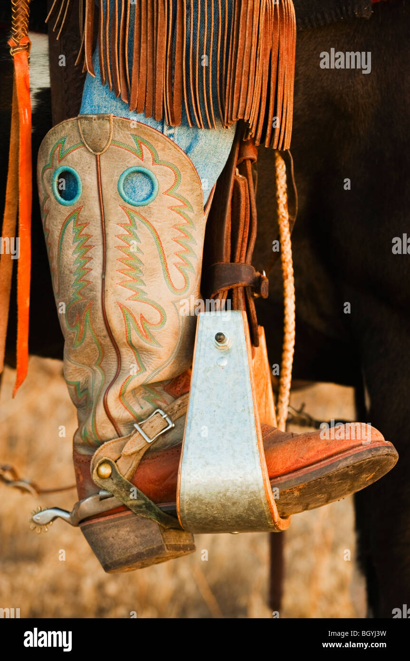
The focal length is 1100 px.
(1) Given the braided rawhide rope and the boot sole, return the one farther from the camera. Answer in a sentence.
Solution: The braided rawhide rope lies farther out.
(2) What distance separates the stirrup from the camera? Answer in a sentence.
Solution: It's roughly 37.7 inches from the lens.
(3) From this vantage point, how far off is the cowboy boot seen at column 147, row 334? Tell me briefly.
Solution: Estimated at 39.1 inches.
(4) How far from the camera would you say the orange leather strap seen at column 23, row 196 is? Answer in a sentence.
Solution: The depth is 41.8 inches.
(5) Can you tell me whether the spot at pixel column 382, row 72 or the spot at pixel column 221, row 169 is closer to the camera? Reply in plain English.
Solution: The spot at pixel column 221, row 169, by the look of it.
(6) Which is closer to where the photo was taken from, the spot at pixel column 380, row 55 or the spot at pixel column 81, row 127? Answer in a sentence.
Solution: The spot at pixel column 81, row 127 is closest.
